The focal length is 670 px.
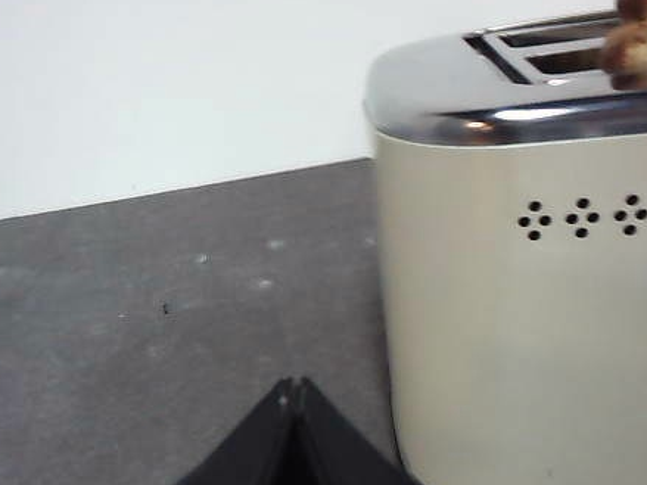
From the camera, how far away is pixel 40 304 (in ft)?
1.74

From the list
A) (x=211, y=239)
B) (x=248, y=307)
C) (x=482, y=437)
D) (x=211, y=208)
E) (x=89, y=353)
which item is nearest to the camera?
(x=482, y=437)

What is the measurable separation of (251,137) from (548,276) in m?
0.57

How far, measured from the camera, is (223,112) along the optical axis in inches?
28.85

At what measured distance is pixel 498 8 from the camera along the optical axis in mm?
741

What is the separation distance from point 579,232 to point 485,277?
31 mm

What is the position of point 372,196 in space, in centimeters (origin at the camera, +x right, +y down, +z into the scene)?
(4.8, -4.5, 66.0)

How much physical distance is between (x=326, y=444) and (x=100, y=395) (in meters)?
0.34

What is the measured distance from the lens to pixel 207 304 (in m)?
0.50

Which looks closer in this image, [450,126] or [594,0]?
[450,126]

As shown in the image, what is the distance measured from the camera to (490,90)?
0.21m

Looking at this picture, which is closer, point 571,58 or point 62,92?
point 571,58

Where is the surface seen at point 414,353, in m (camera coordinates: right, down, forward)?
(0.034, 0.042, 0.252)

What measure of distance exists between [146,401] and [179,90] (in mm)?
414

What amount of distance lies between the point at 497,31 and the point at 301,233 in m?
0.32

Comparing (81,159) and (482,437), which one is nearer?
(482,437)

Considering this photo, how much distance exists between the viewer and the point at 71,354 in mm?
454

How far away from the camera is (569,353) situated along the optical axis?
222 millimetres

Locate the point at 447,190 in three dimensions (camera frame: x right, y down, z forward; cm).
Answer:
(3.8, -1.6, 21.0)

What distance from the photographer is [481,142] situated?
7.89 inches

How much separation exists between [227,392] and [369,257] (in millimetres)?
190

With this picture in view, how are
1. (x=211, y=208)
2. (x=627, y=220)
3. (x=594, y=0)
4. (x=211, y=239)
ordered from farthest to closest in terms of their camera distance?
(x=594, y=0) > (x=211, y=208) > (x=211, y=239) > (x=627, y=220)

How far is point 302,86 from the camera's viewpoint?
2.414 ft
